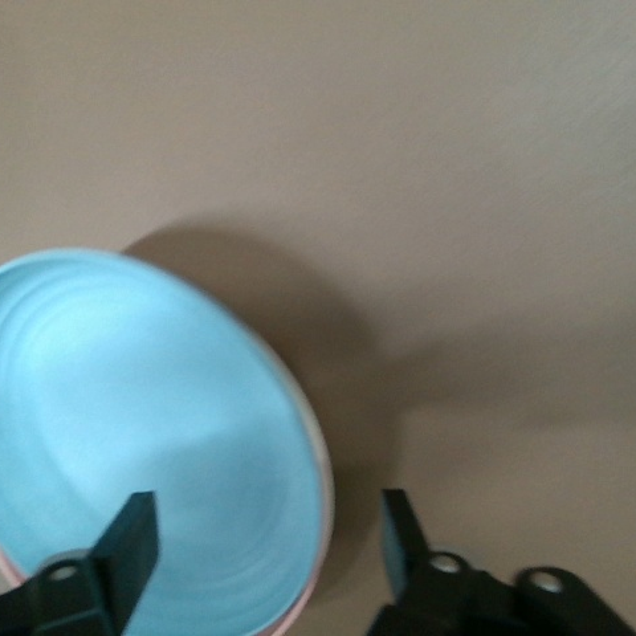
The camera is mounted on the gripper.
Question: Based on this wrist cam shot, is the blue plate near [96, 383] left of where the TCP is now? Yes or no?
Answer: Yes.

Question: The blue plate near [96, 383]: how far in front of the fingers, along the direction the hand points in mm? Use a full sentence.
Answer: Counting only the direction the gripper points, the blue plate near [96, 383] is ahead of the jaw tips by 94 mm.

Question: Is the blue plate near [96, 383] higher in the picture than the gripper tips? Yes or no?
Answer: Yes.

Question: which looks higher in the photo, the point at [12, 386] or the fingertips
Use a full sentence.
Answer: The point at [12, 386] is higher in the photo.

